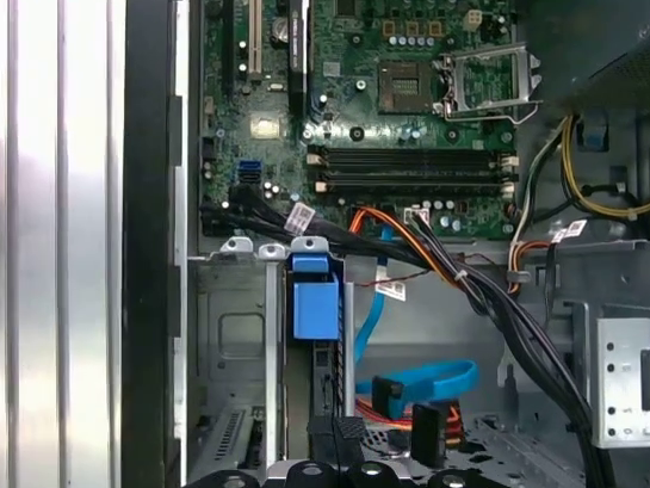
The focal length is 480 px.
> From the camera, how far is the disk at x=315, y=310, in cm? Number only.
22.0
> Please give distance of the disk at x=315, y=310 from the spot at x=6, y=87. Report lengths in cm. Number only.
33.4
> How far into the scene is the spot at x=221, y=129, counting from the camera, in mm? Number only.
360
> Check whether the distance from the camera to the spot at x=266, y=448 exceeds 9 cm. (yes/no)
Yes
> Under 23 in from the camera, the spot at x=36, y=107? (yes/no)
Yes
